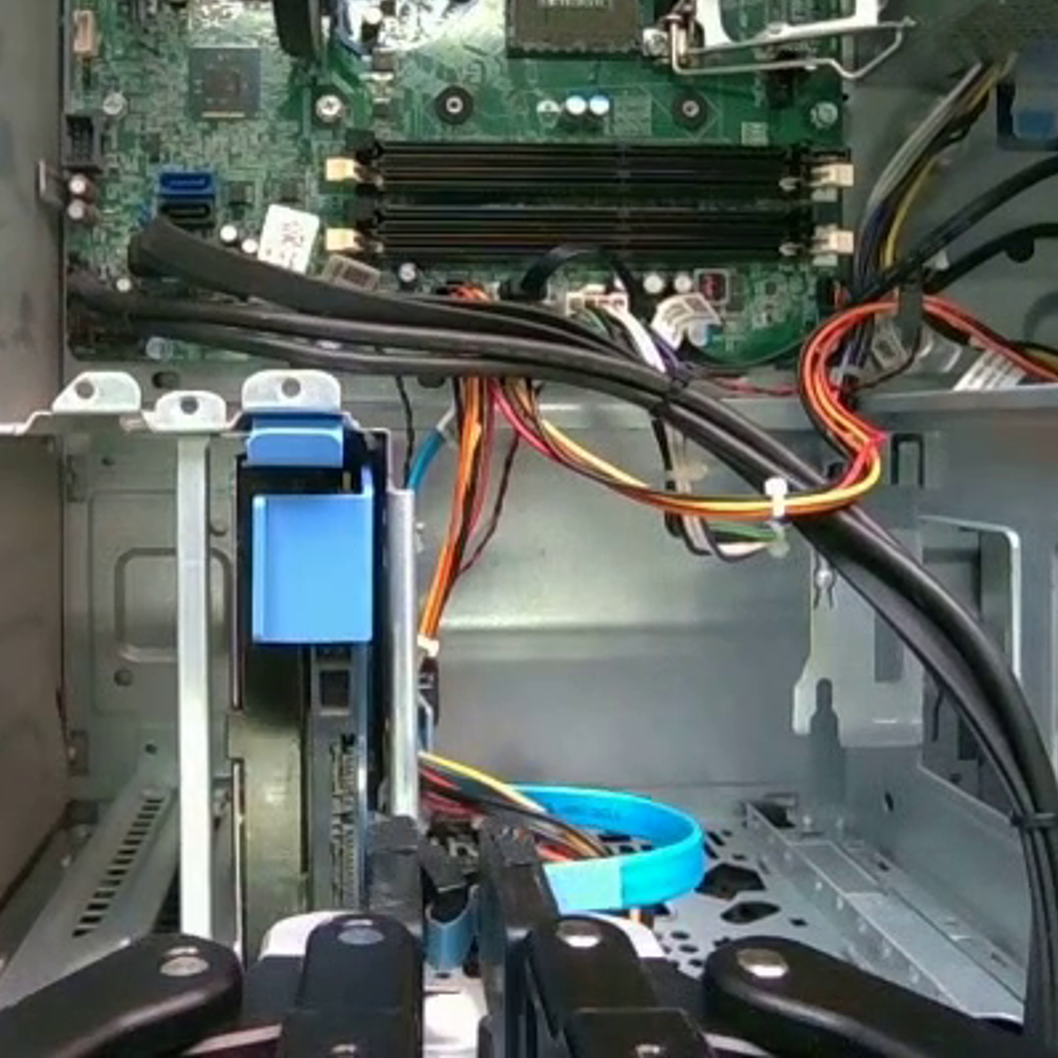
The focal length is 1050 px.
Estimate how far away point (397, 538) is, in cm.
19.8
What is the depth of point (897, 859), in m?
0.307
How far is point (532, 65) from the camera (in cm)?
33.0
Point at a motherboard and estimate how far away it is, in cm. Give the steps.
Position in the image: (381, 19)
Opposite edges: (64, 61), (837, 72)
Size in pixels = √((837 - 64)² + (72 - 61)²) = 773 px
Actual size ≈ 24.3 cm
Distance = focal length × actual size / size in pixels = 1050 × 24.3 / 773 = 33.0 cm
